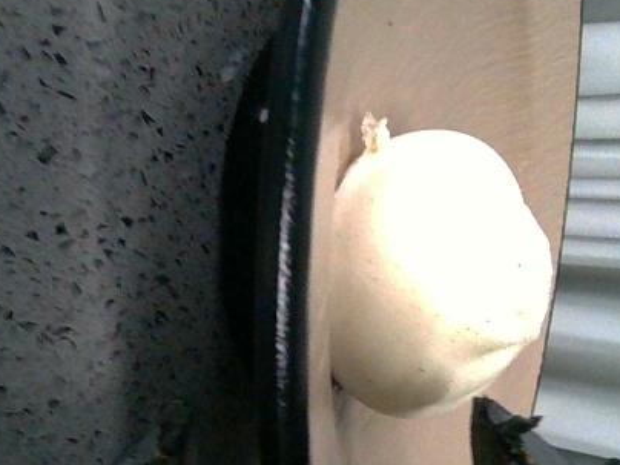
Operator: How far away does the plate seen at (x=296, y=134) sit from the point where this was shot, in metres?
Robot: Approximately 0.05 m
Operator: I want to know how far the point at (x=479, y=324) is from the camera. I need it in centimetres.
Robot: Approximately 10 cm
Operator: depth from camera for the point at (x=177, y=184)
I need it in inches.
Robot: Approximately 4 in
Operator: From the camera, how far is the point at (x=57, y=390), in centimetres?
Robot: Approximately 9 cm
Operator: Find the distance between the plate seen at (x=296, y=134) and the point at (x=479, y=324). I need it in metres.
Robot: Approximately 0.06 m
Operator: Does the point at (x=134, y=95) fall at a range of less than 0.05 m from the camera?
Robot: No
